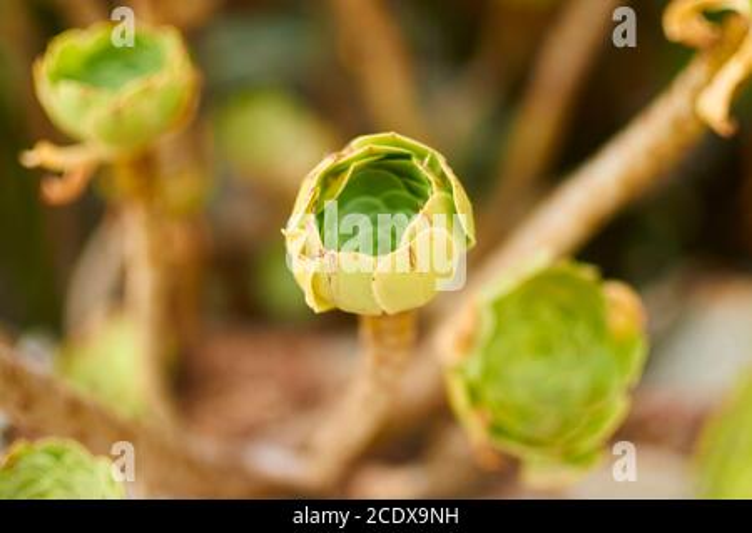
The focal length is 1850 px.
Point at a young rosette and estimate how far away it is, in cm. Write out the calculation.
Location: (547, 368)
Opposite edges: (513, 456), (585, 266)
Span in the image = √((585 - 513)² + (456 - 266)²) = 203 px
Actual span ≈ 4.6 cm
Depth = focal length · actual span / span in the image = 1850 · 4.6 / 203 = 41.9 cm
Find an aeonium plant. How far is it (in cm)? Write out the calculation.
Location: (122, 141)
Opposite edges: (102, 24), (162, 418)
Span in the image = √((162 - 102)² + (418 - 24)²) = 399 px
Actual span ≈ 8.9 cm
Depth = focal length · actual span / span in the image = 1850 · 8.9 / 399 = 41.3 cm
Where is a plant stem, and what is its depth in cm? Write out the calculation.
Location: (146, 279)
Opposite edges: (136, 159), (162, 420)
Span in the image = √((162 - 136)² + (420 - 159)²) = 262 px
Actual span ≈ 6.8 cm
Depth = focal length · actual span / span in the image = 1850 · 6.8 / 262 = 48.0 cm
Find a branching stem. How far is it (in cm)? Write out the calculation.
Location: (365, 395)
Opposite edges: (321, 485), (408, 311)
Span in the image = √((408 - 321)² + (485 - 311)²) = 195 px
Actual span ≈ 4.5 cm
Depth = focal length · actual span / span in the image = 1850 · 4.5 / 195 = 42.7 cm
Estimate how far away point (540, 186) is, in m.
0.636
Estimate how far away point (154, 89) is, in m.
0.400
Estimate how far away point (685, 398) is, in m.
0.561
